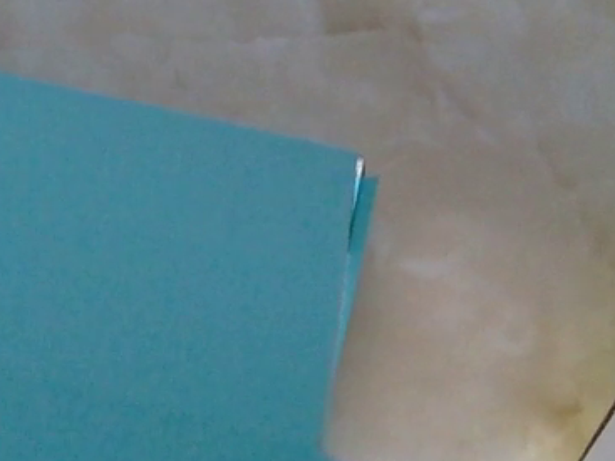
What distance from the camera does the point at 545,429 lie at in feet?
0.694

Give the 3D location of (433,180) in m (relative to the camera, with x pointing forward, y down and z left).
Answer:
(0.218, -0.016, -0.040)

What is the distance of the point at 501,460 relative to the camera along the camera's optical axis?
0.690 ft

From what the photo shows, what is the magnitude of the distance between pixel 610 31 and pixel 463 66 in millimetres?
48

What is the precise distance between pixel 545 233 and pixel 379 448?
0.086 m

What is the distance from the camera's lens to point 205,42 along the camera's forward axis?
0.220 m

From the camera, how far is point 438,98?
0.722 ft

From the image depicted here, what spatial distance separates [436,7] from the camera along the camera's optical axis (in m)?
0.222

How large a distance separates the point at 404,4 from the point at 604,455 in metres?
0.156

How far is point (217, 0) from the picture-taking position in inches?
8.72

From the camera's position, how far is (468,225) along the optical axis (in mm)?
217

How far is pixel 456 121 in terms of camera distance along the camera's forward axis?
0.720 feet

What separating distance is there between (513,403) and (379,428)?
0.043m

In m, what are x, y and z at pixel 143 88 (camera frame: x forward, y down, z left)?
(0.219, -0.047, 0.055)

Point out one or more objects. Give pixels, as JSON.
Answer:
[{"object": "teal panel", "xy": [9, 362]}]
